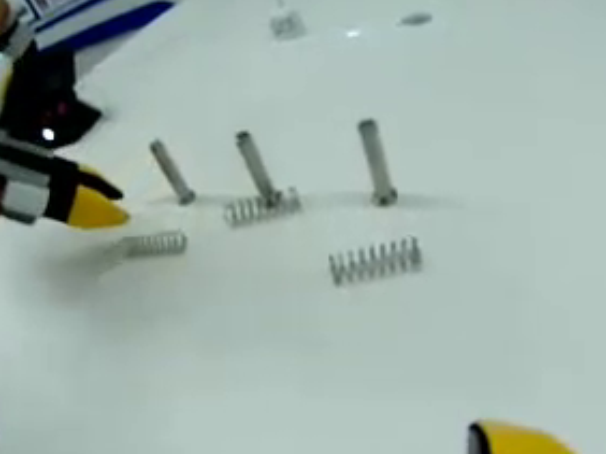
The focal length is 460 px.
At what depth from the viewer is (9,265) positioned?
0.379 m

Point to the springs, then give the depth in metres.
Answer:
(374,259), 0.244 metres

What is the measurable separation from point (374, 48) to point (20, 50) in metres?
2.242

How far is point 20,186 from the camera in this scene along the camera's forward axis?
0.251 m

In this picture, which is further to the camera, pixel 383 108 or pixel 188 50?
pixel 188 50

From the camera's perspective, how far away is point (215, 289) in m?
0.277

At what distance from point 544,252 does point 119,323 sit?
0.265 metres

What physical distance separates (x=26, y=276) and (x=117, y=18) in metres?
3.021

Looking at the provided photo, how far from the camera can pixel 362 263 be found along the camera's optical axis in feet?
0.809

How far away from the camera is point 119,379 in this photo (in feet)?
0.798

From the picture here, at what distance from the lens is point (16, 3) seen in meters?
2.880

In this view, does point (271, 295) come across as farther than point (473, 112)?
No

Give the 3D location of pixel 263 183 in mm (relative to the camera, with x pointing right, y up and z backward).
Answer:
(-27, 30, -310)

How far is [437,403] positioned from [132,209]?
30.2 cm

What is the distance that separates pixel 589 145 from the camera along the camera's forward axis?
0.866ft

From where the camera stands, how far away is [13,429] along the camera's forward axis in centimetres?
23.1

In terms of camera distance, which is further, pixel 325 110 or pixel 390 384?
pixel 325 110

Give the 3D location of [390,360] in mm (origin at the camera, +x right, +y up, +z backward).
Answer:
(43, -64, -208)
